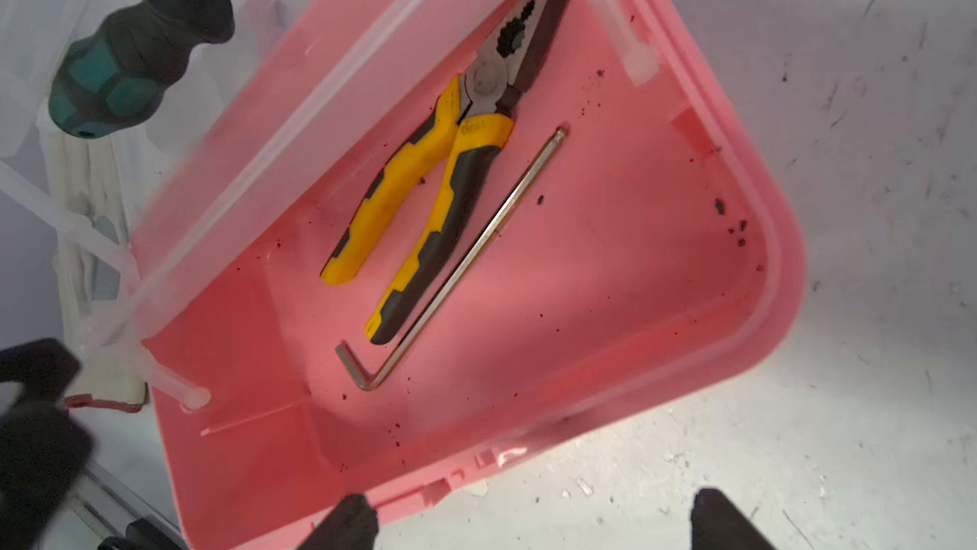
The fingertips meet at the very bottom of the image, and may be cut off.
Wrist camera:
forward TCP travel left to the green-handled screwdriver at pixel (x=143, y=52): 5.4 inches
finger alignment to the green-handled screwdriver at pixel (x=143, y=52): Left by 6.2 inches, then up by 2.9 inches
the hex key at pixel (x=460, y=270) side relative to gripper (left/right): Left
